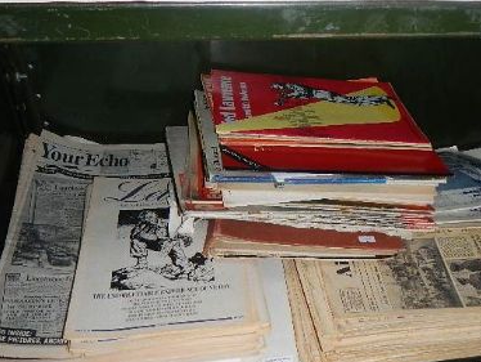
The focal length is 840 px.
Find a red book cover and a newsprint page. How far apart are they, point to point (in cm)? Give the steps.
Red book cover: at (331, 160), depth ≈ 94.8 cm
Newsprint page: at (151, 271), depth ≈ 96.5 cm
Difference in the image plane ≈ 24.1 cm
Depth difference = 96.5 − 94.8 = 1.7 cm
Distance = √(difference in the image plane² + depth difference²) = √(24.1² + 1.7²) = 24.2 cm
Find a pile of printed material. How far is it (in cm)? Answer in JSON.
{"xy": [304, 168], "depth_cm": 92.7}
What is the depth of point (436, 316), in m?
0.93
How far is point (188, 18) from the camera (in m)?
0.77
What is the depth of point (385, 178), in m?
0.93
